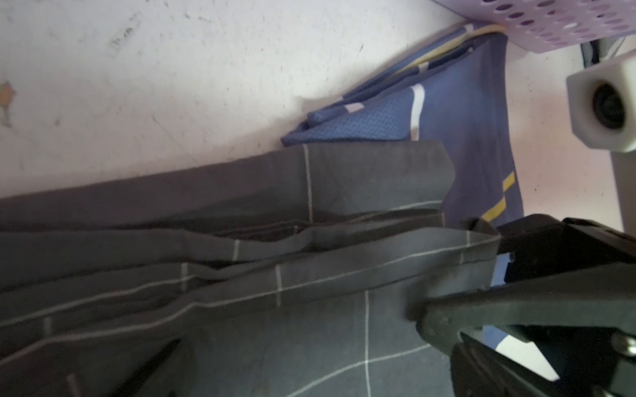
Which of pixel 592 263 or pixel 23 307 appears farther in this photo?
pixel 592 263

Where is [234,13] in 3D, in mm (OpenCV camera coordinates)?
(-30, -63, 101)

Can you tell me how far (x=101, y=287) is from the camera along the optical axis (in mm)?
78

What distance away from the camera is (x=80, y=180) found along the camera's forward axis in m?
0.082

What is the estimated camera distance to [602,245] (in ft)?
0.423

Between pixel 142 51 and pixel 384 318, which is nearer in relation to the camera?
pixel 142 51

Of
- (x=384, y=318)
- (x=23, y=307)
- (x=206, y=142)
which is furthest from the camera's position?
(x=384, y=318)

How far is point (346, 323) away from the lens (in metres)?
0.117

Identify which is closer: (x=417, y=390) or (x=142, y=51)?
(x=142, y=51)

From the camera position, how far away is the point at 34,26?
74mm

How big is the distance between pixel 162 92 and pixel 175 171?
2.4cm

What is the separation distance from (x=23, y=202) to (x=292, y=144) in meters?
0.081

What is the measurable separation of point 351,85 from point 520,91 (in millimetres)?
176

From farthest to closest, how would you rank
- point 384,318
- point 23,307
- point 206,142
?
point 384,318 → point 206,142 → point 23,307

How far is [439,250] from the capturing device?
12.5 centimetres

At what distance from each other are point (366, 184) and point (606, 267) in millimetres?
100

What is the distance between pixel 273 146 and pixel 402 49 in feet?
0.295

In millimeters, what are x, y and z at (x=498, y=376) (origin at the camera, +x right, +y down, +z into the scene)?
(49, 46, 74)

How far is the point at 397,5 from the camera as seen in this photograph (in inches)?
5.58

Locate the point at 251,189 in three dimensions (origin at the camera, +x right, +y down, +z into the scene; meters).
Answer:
(-0.024, -0.003, 0.099)

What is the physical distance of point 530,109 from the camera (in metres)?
0.233

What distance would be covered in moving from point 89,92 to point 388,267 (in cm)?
11.8

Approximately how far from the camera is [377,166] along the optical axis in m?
0.118
